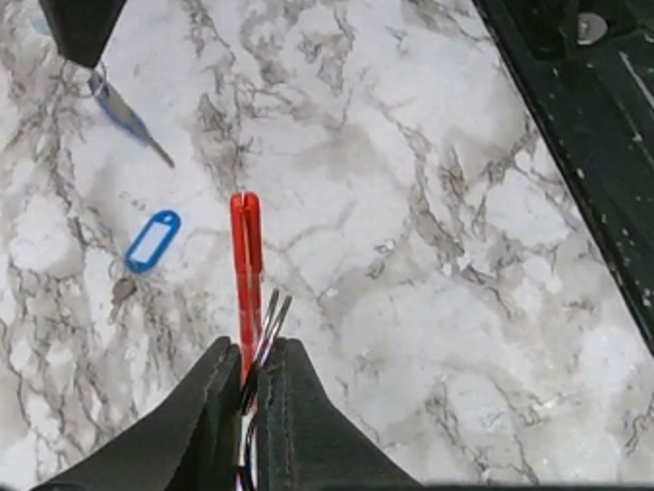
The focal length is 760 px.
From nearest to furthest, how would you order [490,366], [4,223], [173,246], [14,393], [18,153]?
[490,366] < [14,393] < [173,246] < [4,223] < [18,153]

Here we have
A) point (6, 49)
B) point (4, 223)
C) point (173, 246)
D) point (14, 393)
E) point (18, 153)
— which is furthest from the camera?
point (6, 49)

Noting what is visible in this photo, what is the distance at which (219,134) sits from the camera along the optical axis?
1.731 feet

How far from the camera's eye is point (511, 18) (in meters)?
0.542

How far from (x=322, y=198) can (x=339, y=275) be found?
2.34 inches

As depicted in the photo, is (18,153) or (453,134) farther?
(18,153)

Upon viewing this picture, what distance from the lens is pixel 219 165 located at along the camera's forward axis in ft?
1.677

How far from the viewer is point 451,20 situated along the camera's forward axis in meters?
0.553

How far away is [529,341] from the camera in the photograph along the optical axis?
40.6 centimetres

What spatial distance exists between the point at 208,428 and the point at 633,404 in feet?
1.085

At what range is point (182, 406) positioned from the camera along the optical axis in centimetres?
10.4

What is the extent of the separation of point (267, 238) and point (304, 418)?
1.224 ft

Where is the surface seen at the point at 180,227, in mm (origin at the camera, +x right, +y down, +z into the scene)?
(-95, -12, 487)

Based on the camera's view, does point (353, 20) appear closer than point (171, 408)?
No

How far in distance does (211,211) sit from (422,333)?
0.529ft

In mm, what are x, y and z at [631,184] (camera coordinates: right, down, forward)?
(178, -35, 452)

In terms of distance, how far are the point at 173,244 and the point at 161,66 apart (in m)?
0.171

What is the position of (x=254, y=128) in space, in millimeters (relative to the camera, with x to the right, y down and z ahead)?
(-51, -81, 525)

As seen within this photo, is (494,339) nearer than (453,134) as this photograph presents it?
Yes

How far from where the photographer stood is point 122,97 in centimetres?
56.5

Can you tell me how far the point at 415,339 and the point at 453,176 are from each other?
0.114m

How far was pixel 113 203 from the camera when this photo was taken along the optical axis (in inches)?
19.97

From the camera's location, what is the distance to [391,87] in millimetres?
525
